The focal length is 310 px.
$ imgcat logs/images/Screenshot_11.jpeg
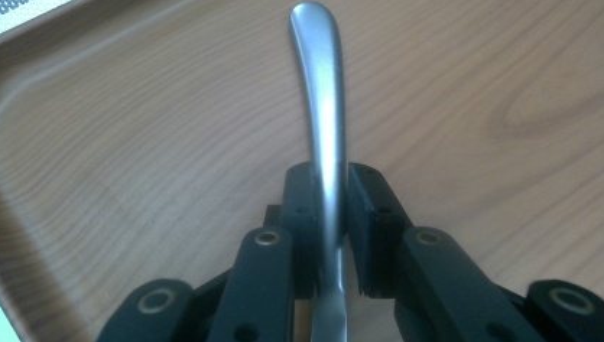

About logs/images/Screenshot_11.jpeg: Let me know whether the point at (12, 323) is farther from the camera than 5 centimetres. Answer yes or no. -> yes
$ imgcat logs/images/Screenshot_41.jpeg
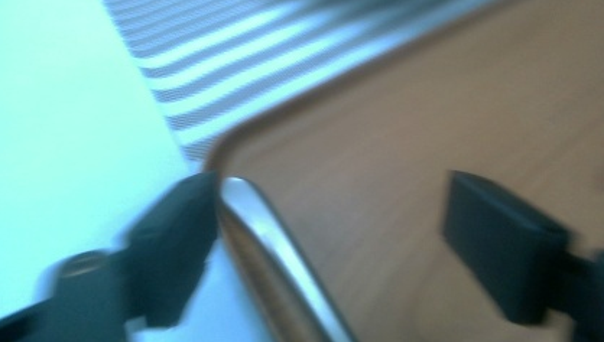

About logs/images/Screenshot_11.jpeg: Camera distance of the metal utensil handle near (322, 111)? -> It's about 10.2 centimetres away.
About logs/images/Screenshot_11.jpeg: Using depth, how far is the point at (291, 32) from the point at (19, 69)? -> Roughly 9.7 centimetres in a straight line.
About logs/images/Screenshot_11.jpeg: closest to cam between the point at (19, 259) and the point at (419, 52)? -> The point at (19, 259) is closest.
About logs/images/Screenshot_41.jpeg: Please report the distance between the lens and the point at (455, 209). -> It's about 8.8 centimetres away.
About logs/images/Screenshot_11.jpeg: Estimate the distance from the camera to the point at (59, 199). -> Looks like 10.6 centimetres.
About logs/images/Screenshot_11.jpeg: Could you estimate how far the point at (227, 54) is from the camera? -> Estimated at 12.1 centimetres.
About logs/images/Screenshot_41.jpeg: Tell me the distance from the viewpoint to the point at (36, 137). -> Maybe 17.2 centimetres.
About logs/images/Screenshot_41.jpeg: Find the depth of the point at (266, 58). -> Roughly 20.2 centimetres.
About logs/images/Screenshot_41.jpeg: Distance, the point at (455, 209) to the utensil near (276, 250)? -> Estimated: 8.0 centimetres.
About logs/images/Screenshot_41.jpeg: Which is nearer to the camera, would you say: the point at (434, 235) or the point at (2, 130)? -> The point at (434, 235) is nearer the lens.
